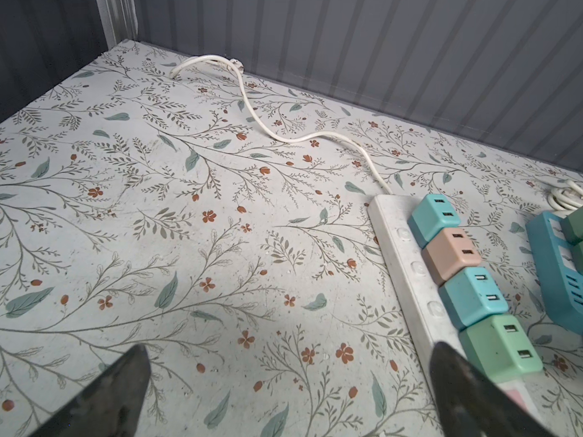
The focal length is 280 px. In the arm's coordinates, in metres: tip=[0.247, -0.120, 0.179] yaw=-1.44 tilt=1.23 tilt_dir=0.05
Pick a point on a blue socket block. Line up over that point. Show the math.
Blue socket block: at (471, 295)
Going straight down, the gripper lands at: (241, 430)
Offset right in the picture ≈ 0.193 m
Offset up in the picture ≈ 0.087 m
Picture right, in the arm's axes = (cos(yaw), sin(yaw)) = (cos(-1.44), sin(-1.44)) = (0.130, -0.991)
Picture up, in the arm's axes = (-sin(yaw), cos(yaw)) = (0.991, 0.130)
Move = offset right * picture right + offset up * picture up = 0.193 * (0.130, -0.991) + 0.087 * (0.991, 0.130) = (0.111, -0.180) m
New position = tip + move = (0.247, -0.120) + (0.111, -0.180) = (0.358, -0.300) m
Length of the move = sqrt(0.111^2 + (-0.180)^2) = 0.211 m
Already lined up (within 0.02 m)? 0.211 >= 0.02, so no
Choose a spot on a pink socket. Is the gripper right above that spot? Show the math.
Pink socket: at (449, 253)
Going straight down, the gripper lands at: (241, 430)
Offset right in the picture ≈ 0.188 m
Offset up in the picture ≈ 0.127 m
Picture right, in the arm's axes = (cos(yaw), sin(yaw)) = (cos(-1.44), sin(-1.44)) = (0.130, -0.991)
Picture up, in the arm's axes = (-sin(yaw), cos(yaw)) = (0.991, 0.130)
Move = offset right * picture right + offset up * picture up = 0.188 * (0.130, -0.991) + 0.127 * (0.991, 0.130) = (0.150, -0.170) m
New position = tip + move = (0.247, -0.120) + (0.150, -0.170) = (0.397, -0.290) m
Length of the move = sqrt(0.150^2 + (-0.170)^2) = 0.227 m
Lined up (within 0.02 m)? 0.227 >= 0.02, so no
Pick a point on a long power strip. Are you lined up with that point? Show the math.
Long power strip: at (390, 209)
Going straight down, the gripper lands at: (241, 430)
Offset right in the picture ≈ 0.162 m
Offset up in the picture ≈ 0.205 m
Picture right, in the arm's axes = (cos(yaw), sin(yaw)) = (cos(-1.44), sin(-1.44)) = (0.130, -0.991)
Picture up, in the arm's axes = (-sin(yaw), cos(yaw)) = (0.991, 0.130)
Move = offset right * picture right + offset up * picture up = 0.162 * (0.130, -0.991) + 0.205 * (0.991, 0.130) = (0.224, -0.134) m
New position = tip + move = (0.247, -0.120) + (0.224, -0.134) = (0.471, -0.254) m
Length of the move = sqrt(0.224^2 + (-0.134)^2) = 0.261 m
Lined up (within 0.02 m)? 0.261 >= 0.02, so no
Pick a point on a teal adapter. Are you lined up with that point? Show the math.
Teal adapter: at (435, 214)
Going straight down, the gripper lands at: (241, 430)
Offset right in the picture ≈ 0.184 m
Offset up in the picture ≈ 0.167 m
Picture right, in the arm's axes = (cos(yaw), sin(yaw)) = (cos(-1.44), sin(-1.44)) = (0.130, -0.991)
Picture up, in the arm's axes = (-sin(yaw), cos(yaw)) = (0.991, 0.130)
Move = offset right * picture right + offset up * picture up = 0.184 * (0.130, -0.991) + 0.167 * (0.991, 0.130) = (0.189, -0.161) m
New position = tip + move = (0.247, -0.120) + (0.189, -0.161) = (0.436, -0.281) m
Length of the move = sqrt(0.189^2 + (-0.161)^2) = 0.248 m
Lined up (within 0.02 m)? 0.248 >= 0.02, so no
